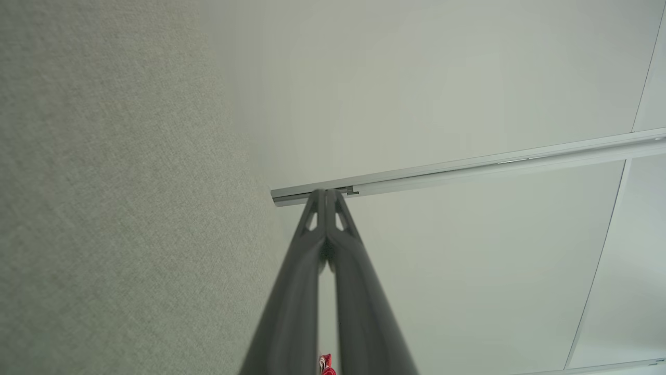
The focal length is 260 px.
Estimate how far from the lens the point at <460, 242> is.
[a] 156.7 cm
[b] 81.9 cm

[b] 81.9 cm

Is the point at <465, 103> less than 100 cm away from where the picture was taken?
[a] Yes
[b] No

[a] Yes

Say the depth of the point at <84, 135>.
[a] 10.4 cm
[b] 15.1 cm

[b] 15.1 cm

how far apart the point at <138, 138> and the point at <84, 135>
[a] 2.7 cm
[b] 4.0 cm
[c] 5.9 cm
[d] 8.7 cm

[b] 4.0 cm

